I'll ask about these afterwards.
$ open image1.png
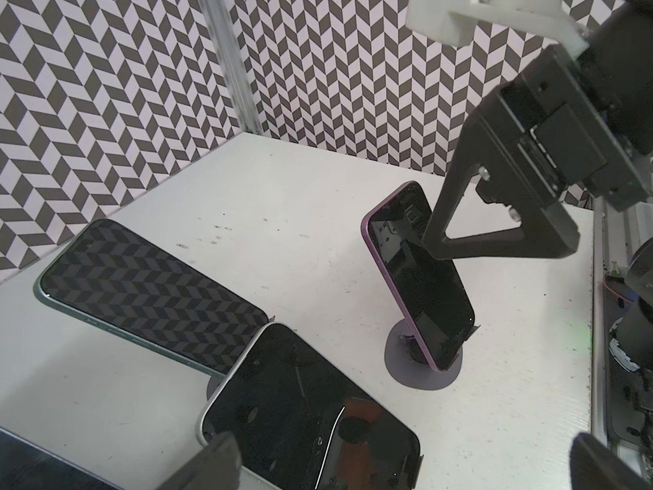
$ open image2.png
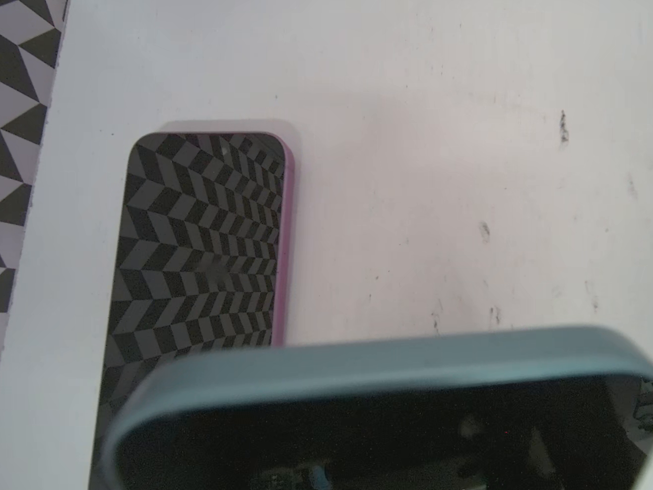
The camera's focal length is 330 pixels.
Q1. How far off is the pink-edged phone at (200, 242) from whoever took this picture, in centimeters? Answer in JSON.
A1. {"answer_cm": 15.3}

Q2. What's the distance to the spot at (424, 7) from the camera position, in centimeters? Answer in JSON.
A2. {"answer_cm": 15.1}

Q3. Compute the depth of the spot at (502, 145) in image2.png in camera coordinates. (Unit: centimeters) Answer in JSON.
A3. {"answer_cm": 13.0}

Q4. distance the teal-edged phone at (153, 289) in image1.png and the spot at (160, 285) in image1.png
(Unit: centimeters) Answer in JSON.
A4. {"answer_cm": 0.6}

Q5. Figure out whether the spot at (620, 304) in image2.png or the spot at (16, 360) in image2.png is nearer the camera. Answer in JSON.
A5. {"answer": "spot at (620, 304) in image2.png"}

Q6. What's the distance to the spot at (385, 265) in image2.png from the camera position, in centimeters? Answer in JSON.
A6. {"answer_cm": 13.6}

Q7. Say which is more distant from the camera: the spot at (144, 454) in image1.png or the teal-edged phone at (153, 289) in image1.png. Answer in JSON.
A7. {"answer": "spot at (144, 454) in image1.png"}

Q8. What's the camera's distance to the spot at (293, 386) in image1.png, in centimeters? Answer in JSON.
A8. {"answer_cm": 20.3}

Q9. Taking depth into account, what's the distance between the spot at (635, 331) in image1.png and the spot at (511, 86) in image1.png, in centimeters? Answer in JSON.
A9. {"answer_cm": 29.1}

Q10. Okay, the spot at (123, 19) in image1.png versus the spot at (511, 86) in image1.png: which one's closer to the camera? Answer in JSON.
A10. {"answer": "spot at (511, 86) in image1.png"}

